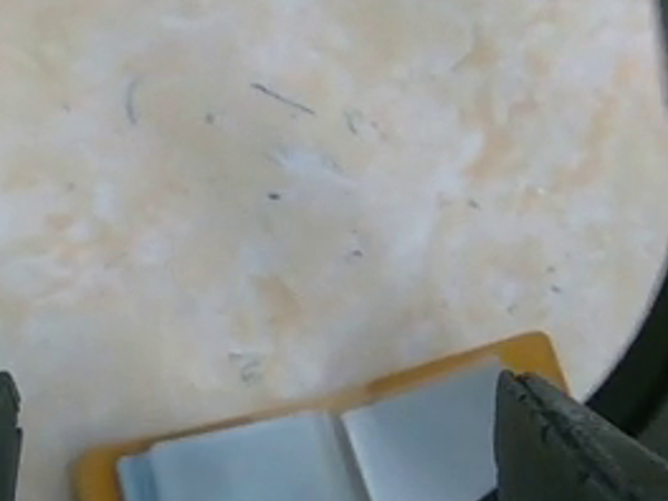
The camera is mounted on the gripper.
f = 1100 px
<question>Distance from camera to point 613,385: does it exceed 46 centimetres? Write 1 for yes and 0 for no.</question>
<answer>0</answer>
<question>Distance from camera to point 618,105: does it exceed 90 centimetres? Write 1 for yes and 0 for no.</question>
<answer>0</answer>
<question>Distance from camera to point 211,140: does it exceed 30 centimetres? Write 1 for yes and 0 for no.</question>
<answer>1</answer>
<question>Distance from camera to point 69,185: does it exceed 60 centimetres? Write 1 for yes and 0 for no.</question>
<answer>0</answer>
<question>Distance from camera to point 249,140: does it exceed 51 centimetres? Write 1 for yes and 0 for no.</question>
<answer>0</answer>
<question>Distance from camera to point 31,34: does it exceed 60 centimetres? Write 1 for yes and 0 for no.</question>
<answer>0</answer>
